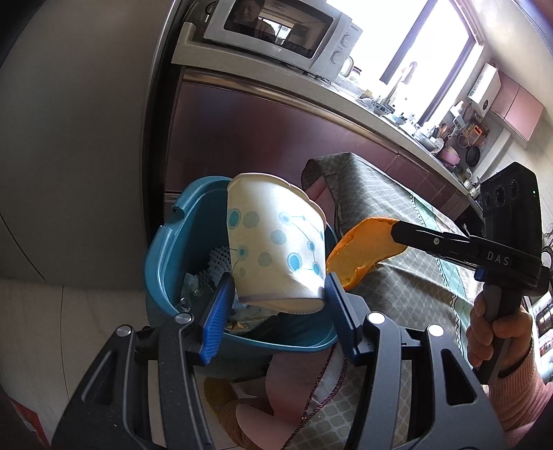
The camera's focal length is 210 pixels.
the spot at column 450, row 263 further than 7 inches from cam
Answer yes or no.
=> yes
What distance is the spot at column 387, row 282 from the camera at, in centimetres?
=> 17.3
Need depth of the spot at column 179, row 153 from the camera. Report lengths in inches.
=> 16.7
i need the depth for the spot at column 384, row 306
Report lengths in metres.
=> 0.157
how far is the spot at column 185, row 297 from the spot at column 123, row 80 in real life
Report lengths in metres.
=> 0.330
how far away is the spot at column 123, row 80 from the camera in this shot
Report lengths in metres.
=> 0.192
